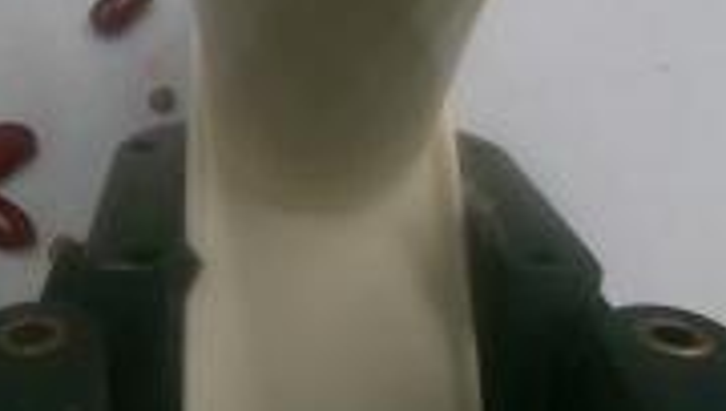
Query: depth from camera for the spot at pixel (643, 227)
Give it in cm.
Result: about 22.2 cm
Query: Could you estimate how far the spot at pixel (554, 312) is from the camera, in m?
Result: about 0.082 m
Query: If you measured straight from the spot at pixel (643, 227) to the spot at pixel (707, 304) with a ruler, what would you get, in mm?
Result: about 23 mm
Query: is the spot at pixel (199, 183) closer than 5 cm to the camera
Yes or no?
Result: no
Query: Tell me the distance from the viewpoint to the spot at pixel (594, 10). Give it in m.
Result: about 0.253 m
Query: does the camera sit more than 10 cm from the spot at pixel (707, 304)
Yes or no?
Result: yes
